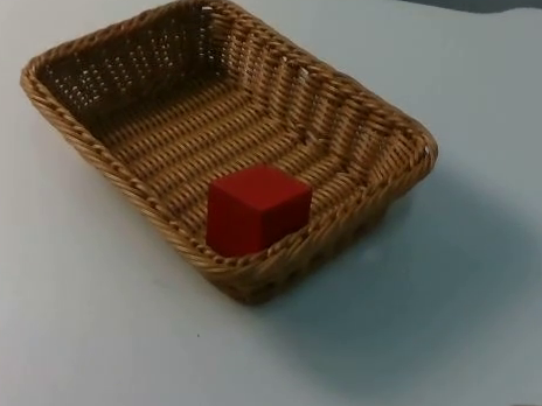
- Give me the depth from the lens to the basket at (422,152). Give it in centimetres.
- 48.9 cm
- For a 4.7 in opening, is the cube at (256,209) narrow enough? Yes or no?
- yes
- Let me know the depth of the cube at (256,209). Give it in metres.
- 0.436 m
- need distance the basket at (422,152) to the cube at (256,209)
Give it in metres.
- 0.131 m
